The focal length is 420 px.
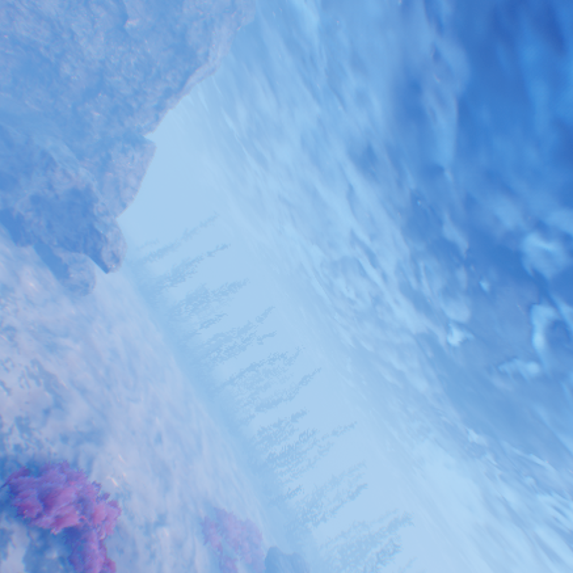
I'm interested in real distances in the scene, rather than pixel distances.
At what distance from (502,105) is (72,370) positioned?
1340cm

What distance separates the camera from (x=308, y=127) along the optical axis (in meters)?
21.0

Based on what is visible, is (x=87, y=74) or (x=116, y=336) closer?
(x=87, y=74)

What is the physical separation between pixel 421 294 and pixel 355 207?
527 cm

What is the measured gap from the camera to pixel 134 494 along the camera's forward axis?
36.6 feet

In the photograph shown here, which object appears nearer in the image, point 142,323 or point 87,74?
point 87,74

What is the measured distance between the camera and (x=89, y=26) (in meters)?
15.7

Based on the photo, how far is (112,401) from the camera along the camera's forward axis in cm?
1374

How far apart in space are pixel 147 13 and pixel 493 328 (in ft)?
56.1

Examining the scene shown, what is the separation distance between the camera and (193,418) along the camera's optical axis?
2292 centimetres

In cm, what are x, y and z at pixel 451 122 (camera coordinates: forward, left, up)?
(1189, -450, 437)

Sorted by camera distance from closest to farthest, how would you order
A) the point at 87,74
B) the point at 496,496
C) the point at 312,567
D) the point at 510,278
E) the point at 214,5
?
the point at 510,278, the point at 87,74, the point at 214,5, the point at 496,496, the point at 312,567

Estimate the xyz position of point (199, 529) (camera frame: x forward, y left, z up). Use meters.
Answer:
(13.99, 3.04, -8.59)

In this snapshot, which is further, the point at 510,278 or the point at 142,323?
the point at 142,323

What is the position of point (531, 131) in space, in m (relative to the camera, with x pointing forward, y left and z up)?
(9.71, -5.47, 3.38)

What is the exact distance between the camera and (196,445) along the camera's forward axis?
20.1 metres

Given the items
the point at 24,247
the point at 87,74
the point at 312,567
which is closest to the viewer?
the point at 24,247

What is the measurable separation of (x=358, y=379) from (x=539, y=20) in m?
39.0

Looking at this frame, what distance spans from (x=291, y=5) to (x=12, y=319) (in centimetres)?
1443

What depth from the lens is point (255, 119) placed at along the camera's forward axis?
92.9 ft

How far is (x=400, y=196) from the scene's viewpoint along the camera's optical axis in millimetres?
16389

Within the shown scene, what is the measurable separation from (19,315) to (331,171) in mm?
15058

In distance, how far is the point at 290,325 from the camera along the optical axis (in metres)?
76.0
